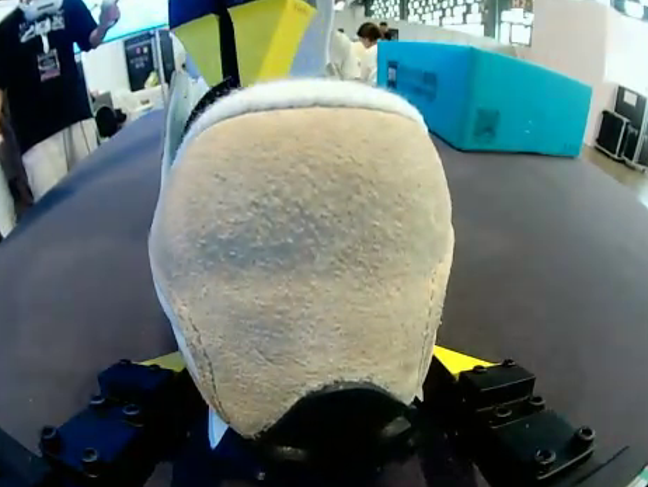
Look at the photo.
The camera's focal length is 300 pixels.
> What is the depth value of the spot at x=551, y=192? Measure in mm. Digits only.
266
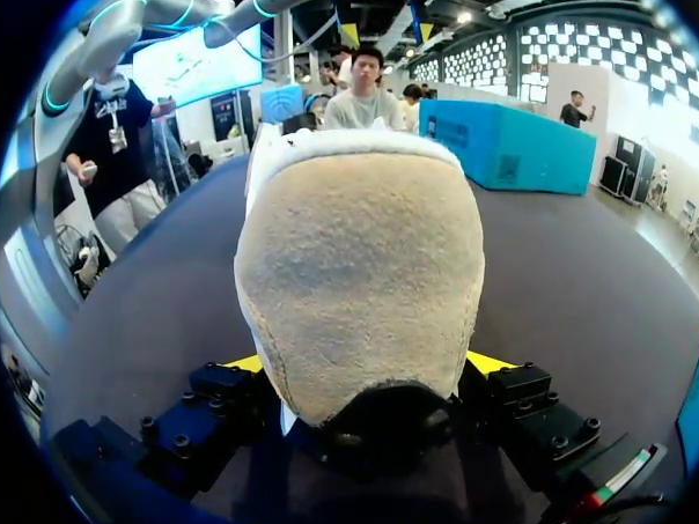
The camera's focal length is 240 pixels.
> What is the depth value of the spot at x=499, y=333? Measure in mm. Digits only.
132
